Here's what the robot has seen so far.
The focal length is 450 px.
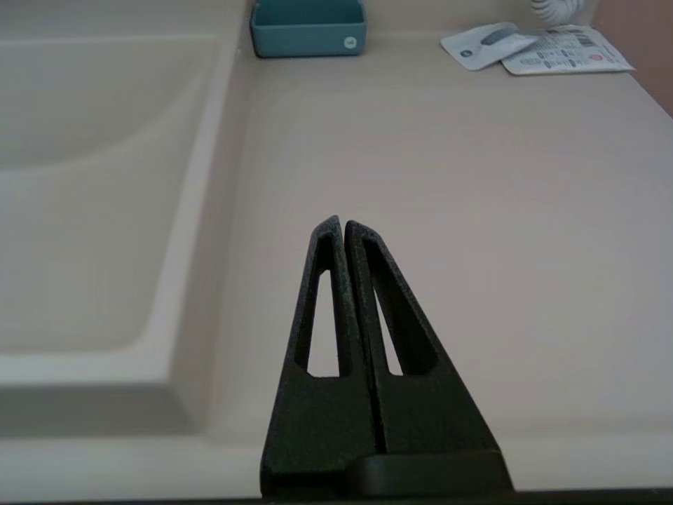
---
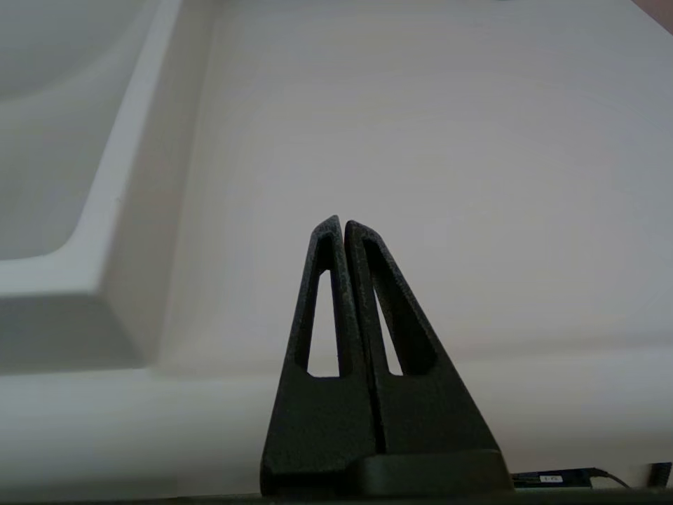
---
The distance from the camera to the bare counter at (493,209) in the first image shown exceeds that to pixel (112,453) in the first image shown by 12.8 cm.
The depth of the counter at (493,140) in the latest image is 31.2 cm.
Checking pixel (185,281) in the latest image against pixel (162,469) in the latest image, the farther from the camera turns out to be pixel (185,281) in the latest image.
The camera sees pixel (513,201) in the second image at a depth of 27.7 cm.
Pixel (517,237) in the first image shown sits 33.6 cm from the camera.
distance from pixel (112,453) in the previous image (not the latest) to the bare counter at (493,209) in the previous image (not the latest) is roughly 30.1 cm
